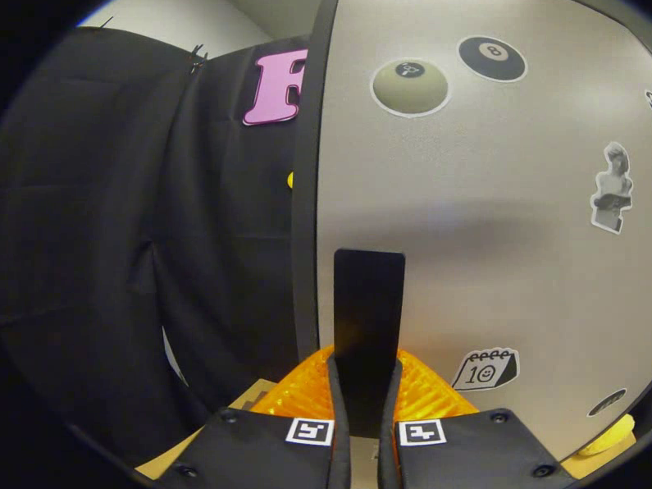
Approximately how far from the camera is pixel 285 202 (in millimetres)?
682

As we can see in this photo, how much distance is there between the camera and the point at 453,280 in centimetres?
12.2

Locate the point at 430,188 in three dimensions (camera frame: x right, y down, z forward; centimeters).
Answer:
(5.2, -3.2, 12.0)

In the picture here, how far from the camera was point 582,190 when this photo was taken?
0.286 ft

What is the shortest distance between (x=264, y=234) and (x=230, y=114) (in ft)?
1.520

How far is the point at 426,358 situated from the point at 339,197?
11.8cm

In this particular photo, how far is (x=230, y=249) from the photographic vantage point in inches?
28.10

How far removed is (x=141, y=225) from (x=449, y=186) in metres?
0.979

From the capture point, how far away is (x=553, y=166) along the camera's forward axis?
0.306ft

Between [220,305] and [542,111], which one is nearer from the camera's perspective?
[542,111]

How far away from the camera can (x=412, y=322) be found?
0.435 ft

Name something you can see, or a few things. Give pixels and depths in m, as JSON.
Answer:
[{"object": "pale cabinet door", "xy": [510, 201], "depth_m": 0.106}]

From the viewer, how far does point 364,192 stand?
0.131 metres

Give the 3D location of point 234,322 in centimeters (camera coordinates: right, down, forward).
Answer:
(-29.3, 27.1, 74.5)

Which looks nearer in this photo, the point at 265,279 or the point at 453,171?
the point at 453,171

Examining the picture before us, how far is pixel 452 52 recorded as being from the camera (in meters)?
0.101

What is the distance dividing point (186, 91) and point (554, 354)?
1.247 metres
